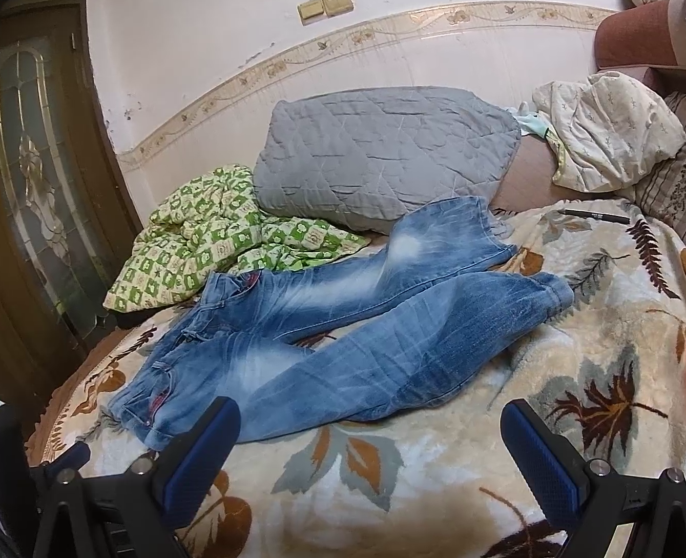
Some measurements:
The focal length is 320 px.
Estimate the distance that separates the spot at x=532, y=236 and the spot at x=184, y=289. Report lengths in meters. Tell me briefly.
approx 0.702 m
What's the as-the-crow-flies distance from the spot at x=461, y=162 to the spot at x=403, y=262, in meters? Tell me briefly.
About 0.246 m, straight-line.
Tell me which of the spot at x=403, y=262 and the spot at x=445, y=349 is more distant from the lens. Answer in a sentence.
I think the spot at x=403, y=262.
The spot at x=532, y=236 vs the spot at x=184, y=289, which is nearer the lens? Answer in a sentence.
The spot at x=532, y=236 is closer.
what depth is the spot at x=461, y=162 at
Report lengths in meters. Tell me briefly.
Estimated at 0.528 m.
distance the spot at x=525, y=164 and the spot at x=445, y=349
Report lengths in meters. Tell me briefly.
Close to 0.561 m.
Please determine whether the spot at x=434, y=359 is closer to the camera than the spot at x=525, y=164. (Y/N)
Y
